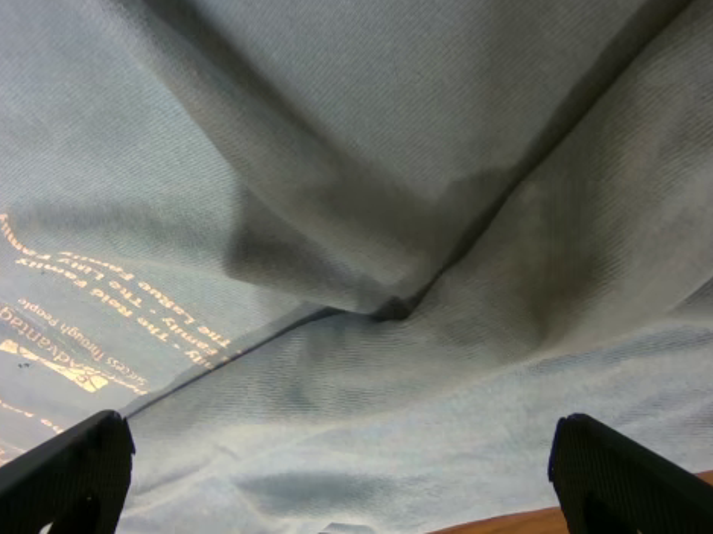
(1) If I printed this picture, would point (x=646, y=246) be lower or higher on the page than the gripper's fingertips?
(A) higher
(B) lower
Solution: (A) higher
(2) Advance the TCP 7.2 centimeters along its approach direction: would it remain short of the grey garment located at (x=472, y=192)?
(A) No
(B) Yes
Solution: (A) No
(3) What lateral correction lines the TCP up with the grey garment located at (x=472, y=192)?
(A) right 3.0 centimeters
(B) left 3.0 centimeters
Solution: (A) right 3.0 centimeters
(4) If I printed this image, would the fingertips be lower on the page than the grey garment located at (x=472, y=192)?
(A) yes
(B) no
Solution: (A) yes
